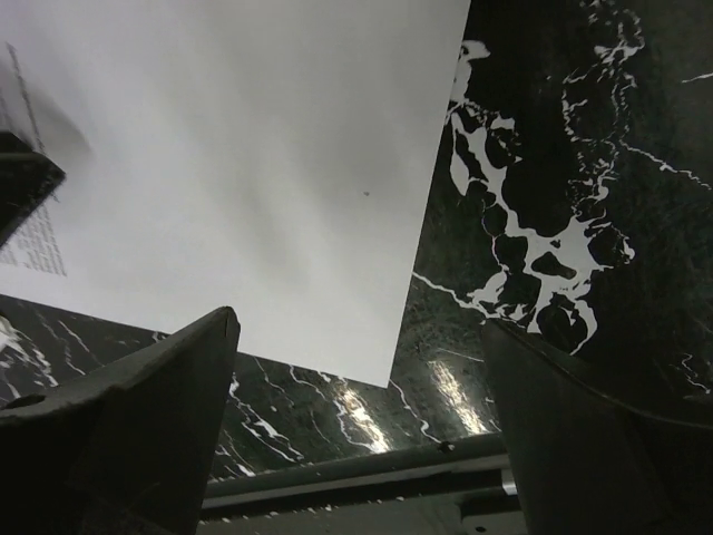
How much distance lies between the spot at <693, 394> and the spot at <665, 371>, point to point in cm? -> ~1.8 cm
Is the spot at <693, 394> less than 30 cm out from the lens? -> yes
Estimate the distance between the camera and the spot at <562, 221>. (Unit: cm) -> ~16.5 cm
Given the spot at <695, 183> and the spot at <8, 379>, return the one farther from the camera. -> the spot at <8, 379>
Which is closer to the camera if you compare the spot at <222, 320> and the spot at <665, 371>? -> the spot at <222, 320>
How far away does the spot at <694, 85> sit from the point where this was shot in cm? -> ~13.4 cm
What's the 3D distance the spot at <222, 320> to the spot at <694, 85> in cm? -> ~16.3 cm
